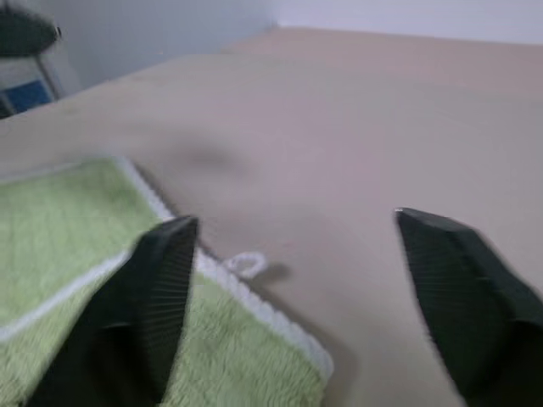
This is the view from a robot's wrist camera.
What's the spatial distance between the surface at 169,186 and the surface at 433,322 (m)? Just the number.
0.256
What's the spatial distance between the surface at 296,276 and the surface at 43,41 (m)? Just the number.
0.201
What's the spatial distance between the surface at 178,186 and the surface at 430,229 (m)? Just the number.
0.246
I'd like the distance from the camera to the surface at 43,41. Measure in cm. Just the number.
19.2
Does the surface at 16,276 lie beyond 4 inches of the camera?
Yes
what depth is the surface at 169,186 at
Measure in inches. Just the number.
11.7
